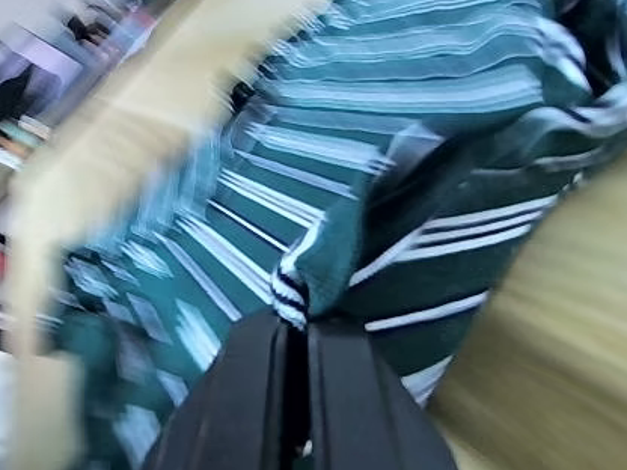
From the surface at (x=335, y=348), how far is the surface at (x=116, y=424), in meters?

Roughly 0.150 m.

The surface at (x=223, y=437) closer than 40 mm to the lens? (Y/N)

N

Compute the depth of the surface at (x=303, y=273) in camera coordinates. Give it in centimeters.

10.3 cm from the camera.

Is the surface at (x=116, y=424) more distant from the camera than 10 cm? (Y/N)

Y

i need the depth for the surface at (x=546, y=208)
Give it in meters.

That's 0.132 m.

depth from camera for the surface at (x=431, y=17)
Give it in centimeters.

I'd estimate 22.6 cm.

